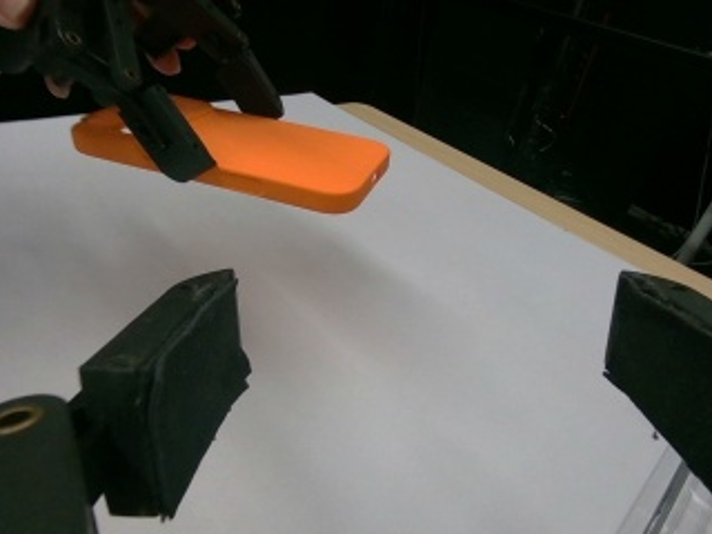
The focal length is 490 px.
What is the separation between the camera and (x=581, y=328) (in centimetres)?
33.2

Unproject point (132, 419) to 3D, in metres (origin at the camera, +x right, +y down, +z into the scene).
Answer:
(-0.028, 0.019, 0.063)

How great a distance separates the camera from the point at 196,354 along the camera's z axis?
76 millimetres

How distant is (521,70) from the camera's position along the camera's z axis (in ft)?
4.813

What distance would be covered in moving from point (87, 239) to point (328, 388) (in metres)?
0.205

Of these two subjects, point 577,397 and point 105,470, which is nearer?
point 105,470

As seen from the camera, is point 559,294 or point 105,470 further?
point 559,294

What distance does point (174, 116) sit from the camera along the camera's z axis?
20.4 centimetres

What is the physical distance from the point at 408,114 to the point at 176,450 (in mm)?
1766

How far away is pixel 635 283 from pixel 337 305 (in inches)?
9.47

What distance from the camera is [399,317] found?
31.8 cm

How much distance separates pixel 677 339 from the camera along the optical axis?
76 mm

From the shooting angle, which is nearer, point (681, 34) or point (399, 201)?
point (399, 201)

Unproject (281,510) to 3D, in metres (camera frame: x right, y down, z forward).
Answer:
(-0.031, 0.104, 0.208)

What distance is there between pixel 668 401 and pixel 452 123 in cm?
168.6

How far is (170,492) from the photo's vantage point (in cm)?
6.8

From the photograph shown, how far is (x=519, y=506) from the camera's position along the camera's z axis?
0.221 metres
